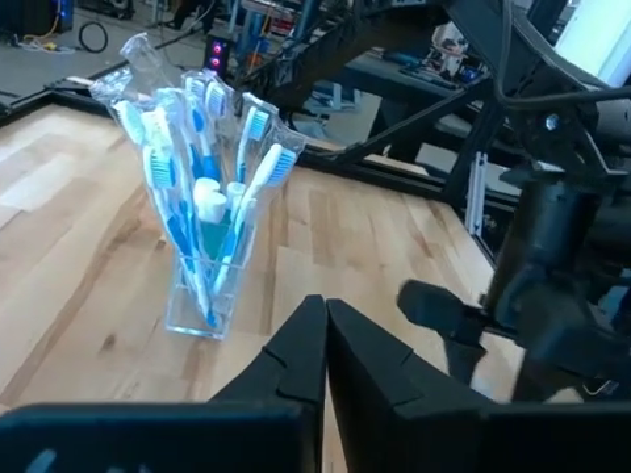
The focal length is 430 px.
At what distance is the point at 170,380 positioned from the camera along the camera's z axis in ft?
1.018

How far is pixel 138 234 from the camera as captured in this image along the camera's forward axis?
0.446 m

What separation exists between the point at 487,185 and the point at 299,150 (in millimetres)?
678

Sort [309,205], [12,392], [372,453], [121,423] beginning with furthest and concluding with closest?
[309,205] → [12,392] → [372,453] → [121,423]

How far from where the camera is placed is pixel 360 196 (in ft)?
2.312

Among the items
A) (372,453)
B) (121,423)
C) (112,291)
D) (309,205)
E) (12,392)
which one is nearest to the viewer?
(121,423)

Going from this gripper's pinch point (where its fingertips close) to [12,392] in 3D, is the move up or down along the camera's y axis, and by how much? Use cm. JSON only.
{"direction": "down", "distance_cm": 8.3}

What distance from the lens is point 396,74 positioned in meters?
1.078

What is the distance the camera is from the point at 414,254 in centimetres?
59.5

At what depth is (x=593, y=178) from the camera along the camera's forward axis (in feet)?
0.913

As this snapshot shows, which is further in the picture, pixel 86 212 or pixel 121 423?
pixel 86 212

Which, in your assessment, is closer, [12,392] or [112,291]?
[12,392]

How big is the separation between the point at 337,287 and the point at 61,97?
0.547 m

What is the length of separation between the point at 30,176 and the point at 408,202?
0.555m

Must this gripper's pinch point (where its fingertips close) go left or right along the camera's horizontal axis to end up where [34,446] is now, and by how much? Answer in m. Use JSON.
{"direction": "left", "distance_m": 0.026}

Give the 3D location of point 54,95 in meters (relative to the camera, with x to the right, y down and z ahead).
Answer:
(-0.419, -0.227, 0.652)

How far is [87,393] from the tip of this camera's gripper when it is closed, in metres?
0.251

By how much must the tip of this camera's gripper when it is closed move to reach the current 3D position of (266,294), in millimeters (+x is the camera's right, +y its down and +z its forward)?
(-53, 39, 320)

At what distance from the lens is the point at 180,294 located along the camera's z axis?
36.8 cm

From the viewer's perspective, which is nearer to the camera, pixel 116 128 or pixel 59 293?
pixel 59 293

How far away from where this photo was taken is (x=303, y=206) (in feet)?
2.016

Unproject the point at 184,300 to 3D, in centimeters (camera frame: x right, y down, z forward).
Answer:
(-11.6, 5.6, 36.8)

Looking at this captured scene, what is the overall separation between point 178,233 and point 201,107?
4.32 inches

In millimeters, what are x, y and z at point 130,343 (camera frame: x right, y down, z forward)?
(-147, 85, 327)

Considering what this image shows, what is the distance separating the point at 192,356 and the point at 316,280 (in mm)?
180

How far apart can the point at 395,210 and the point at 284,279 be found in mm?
294

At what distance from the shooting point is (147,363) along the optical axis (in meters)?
0.316
